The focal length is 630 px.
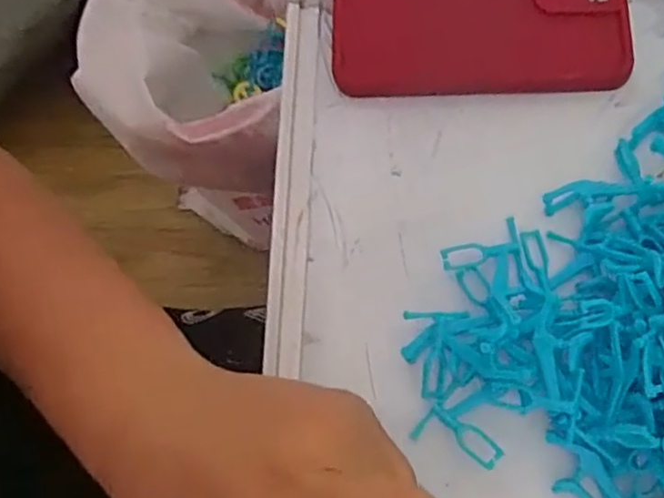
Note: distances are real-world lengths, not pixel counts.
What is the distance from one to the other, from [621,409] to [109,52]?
1.660 feet

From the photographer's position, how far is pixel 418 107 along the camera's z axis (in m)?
0.344

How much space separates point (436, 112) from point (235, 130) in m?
0.223

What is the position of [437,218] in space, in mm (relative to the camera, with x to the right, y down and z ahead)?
(58, -16, 325)

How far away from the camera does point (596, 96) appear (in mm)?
322

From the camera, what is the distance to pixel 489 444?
0.274m

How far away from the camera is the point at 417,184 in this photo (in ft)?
1.094

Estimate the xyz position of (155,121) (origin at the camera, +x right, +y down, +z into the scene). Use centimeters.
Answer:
(-12.5, -9.6, 52.6)

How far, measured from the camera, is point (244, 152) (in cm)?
53.6

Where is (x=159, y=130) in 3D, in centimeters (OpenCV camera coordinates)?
(-12.2, -8.9, 53.0)

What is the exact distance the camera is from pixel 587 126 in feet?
1.047

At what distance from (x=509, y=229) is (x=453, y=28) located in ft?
0.377

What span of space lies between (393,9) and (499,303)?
0.569 feet

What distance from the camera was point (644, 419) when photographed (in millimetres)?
247

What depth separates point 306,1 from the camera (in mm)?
374

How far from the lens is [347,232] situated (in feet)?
1.078

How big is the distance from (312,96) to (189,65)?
0.295 metres

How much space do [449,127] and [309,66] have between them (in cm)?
8.4
